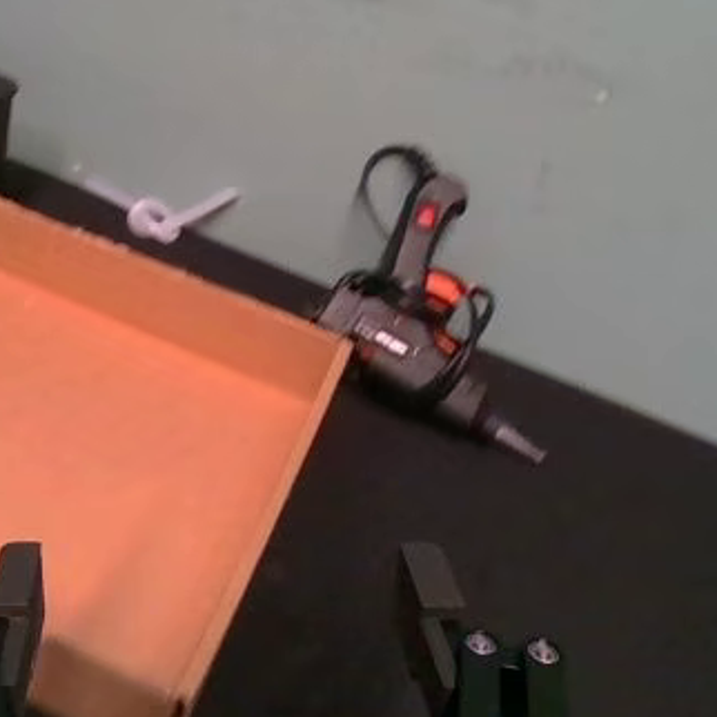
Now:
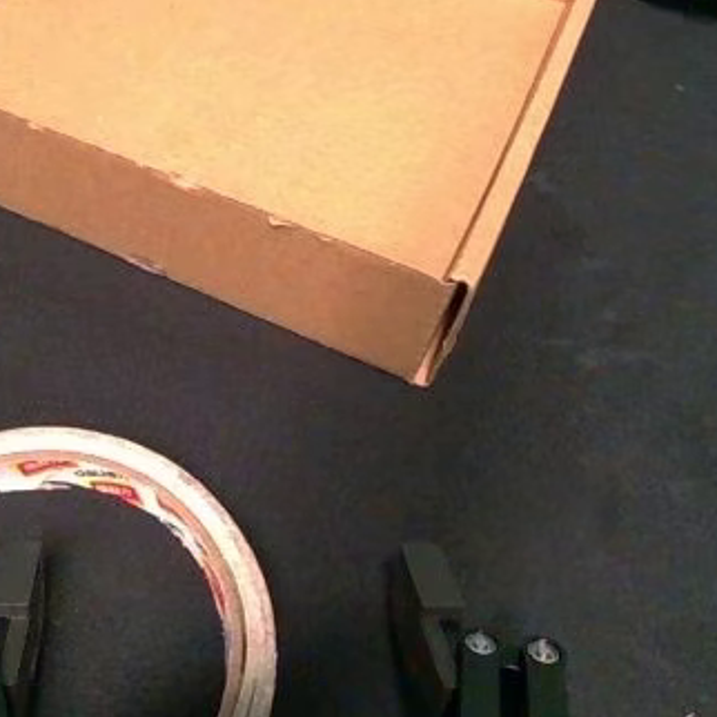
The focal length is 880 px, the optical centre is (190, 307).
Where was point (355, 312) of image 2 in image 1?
[104, 708]
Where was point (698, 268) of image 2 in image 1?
[388, 653]
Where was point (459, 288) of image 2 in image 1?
[179, 702]
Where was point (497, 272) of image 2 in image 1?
[231, 657]
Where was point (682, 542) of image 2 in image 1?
out of view
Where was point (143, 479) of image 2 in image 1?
out of view
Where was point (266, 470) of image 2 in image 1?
out of view
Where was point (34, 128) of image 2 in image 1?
out of view
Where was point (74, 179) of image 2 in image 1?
out of view
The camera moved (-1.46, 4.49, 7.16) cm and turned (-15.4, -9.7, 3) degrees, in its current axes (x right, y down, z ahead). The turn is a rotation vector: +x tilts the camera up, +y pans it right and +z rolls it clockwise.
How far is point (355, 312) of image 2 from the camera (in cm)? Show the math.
Match in image 1: (104, 708)
Lens distortion: small
Without the rotation = (104, 708) rotated by (15.4, 9.7, -3) degrees = (269, 447)
Shift in y = 447 - 312 = 135 px
Pixels from centre = 447 - 307 = 140 px
Depth = (focal length * move down - pixels from centre * move ahead) / shift = (880 * 4.49 - 140 * 7.16) / 135 = (3951.2 - 1002.4) / 135 = 2948.8 / 135 = 21.8 cm
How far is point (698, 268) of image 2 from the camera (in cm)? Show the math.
Match in image 1: (388, 653)
Lens distortion: small
Without the rotation = (388, 653) rotated by (15.4, 9.7, -3) degrees = (546, 397)
Shift in x = 546 - 698 = -152 px
Pixels from centre = 546 - 190 = 356 px
Depth = (focal length * move right - pixels from centre * move ahead) / shift = (880 * (-1.46) - 356 * 7.16) / (-152) = (-1284.8 - 2548.96) / (-152) = -3833.76 / (-152) = 25.2 cm
